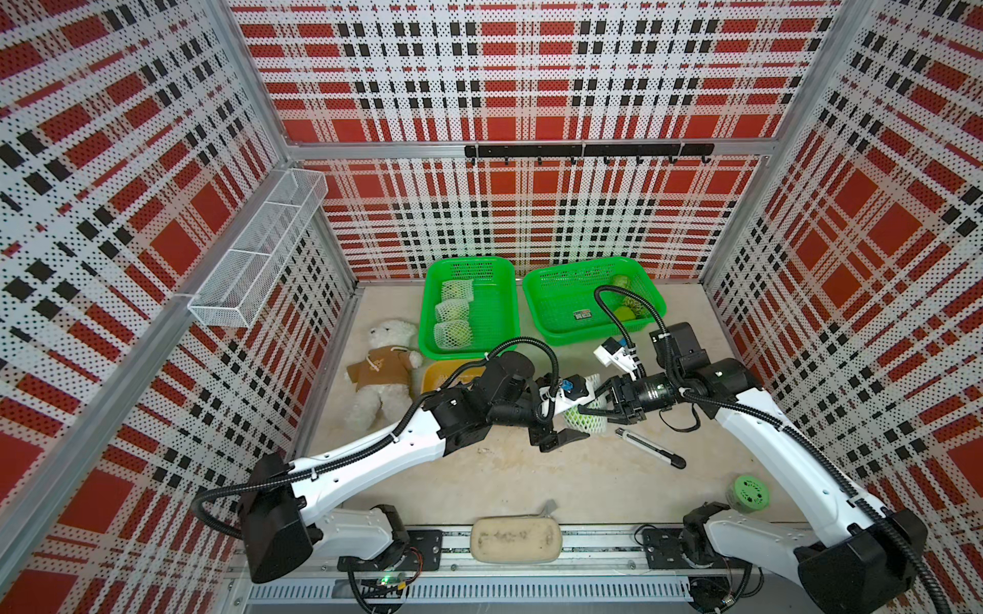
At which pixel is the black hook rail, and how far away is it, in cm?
(573, 151), 90.0 cm
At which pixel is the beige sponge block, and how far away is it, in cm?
(498, 539), 72.6 cm
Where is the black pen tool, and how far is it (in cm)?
(674, 459), 86.0 cm
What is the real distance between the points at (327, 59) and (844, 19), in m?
1.020
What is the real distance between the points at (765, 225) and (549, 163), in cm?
59.6
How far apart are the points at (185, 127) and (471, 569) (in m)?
0.963
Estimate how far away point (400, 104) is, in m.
0.849
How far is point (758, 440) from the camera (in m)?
0.474
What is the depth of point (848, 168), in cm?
74.8
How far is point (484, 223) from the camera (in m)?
1.126
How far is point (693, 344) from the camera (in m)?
0.592
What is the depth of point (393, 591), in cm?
71.2
